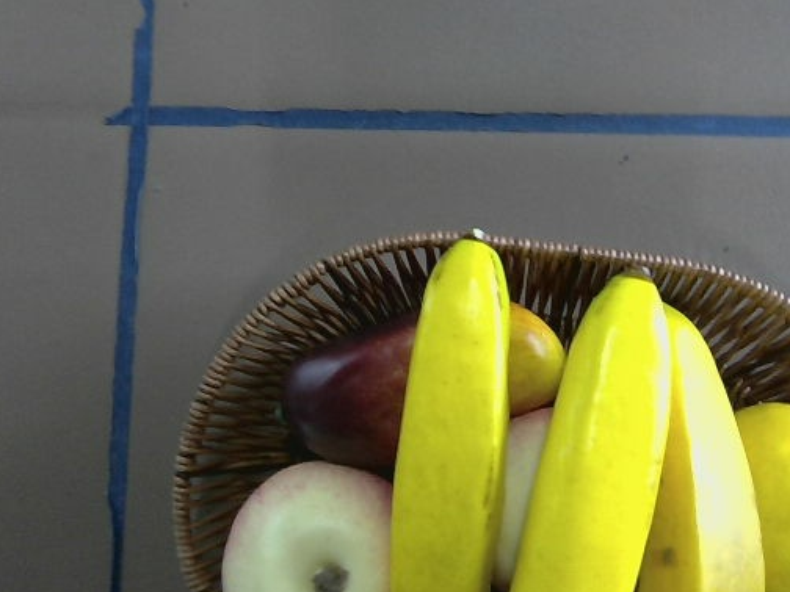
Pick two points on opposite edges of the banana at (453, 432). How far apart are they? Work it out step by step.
Physical size: about 3.7 cm
Endpoints: (400, 428), (505, 436)
Size in pixels = sqrt((505 - 400)^2 + (436 - 428)^2) = 105 px
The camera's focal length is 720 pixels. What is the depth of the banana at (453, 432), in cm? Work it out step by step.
Depth = focal length * physical size / size in pixels = 720 * 3.7 / 105 = 25.4 cm
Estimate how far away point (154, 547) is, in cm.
36.0
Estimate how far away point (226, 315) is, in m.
0.362
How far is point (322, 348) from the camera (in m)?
0.310
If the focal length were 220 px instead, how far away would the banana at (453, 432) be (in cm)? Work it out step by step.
Depth = focal length * physical size / size in pixels = 220 * 3.7 / 105 = 7.8 cm
